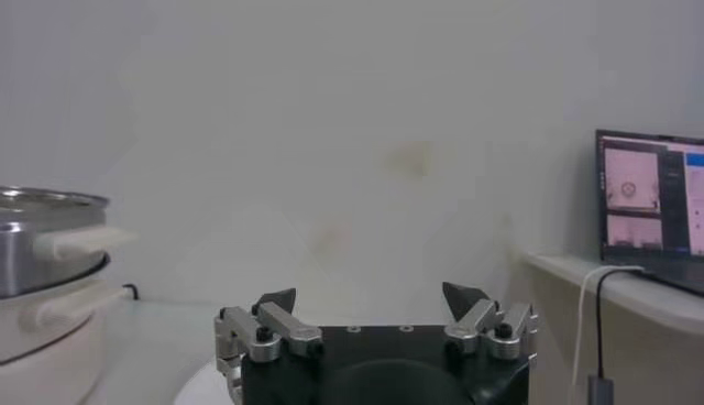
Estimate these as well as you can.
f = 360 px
In this image, the depth of point [355, 371] is roughly 14 centimeters.
Point [156, 285] is at a depth of 70 centimeters.
The actual distance between point [492, 284] and point [3, 139] is close to 101 centimeters.
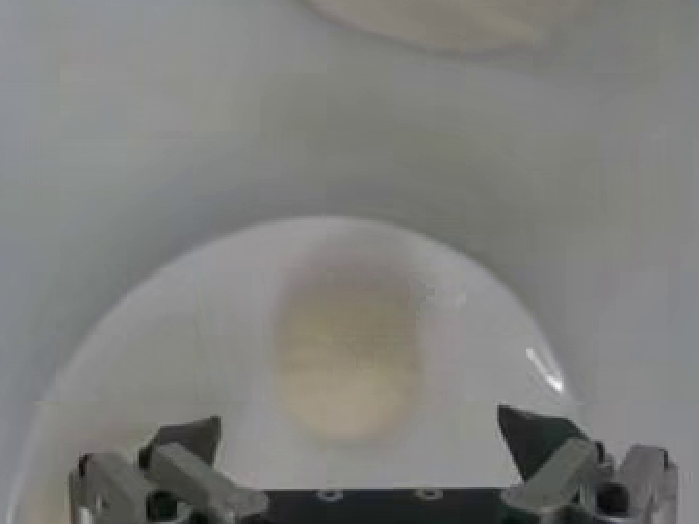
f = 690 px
In this image, the depth of point [544, 333] is roughly 39 centimeters.
Point [78, 109] is at a depth of 34 centimeters.
The actual distance between point [367, 71] and point [61, 373] is close to 23 centimeters.
